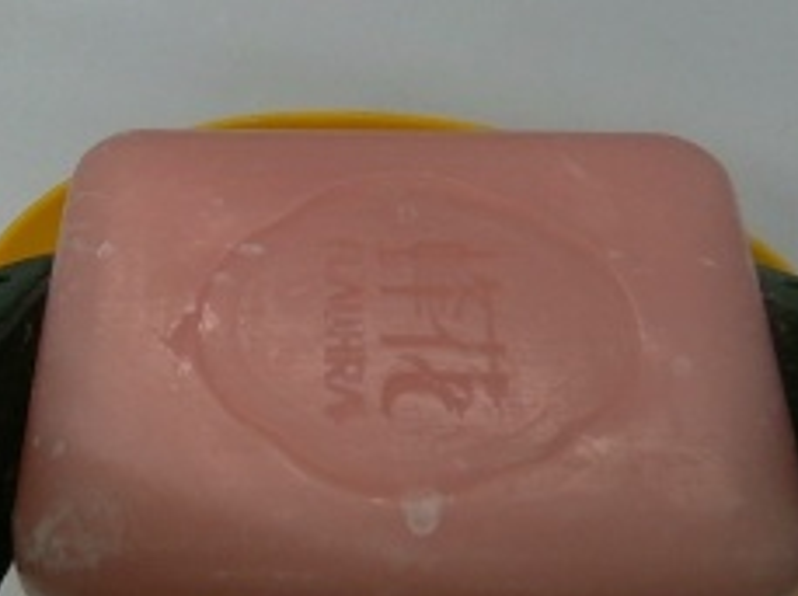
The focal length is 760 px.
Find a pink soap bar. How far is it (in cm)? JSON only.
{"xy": [409, 392], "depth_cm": 7.1}
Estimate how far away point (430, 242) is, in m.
0.078
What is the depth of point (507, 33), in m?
0.188
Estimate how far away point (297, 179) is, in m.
0.081
